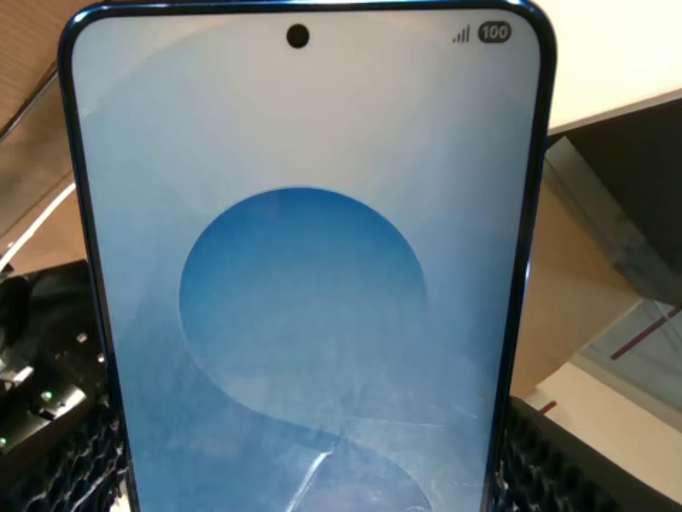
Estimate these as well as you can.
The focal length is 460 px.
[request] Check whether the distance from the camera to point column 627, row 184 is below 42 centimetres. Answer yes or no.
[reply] no
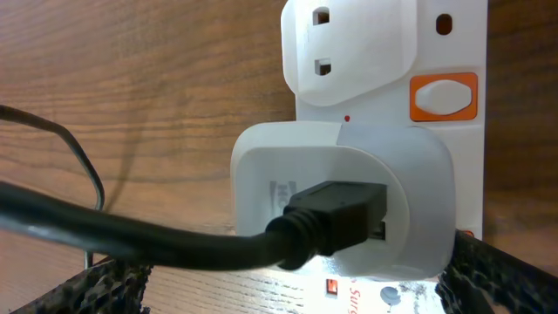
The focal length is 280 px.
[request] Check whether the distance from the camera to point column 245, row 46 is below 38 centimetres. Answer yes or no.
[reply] yes
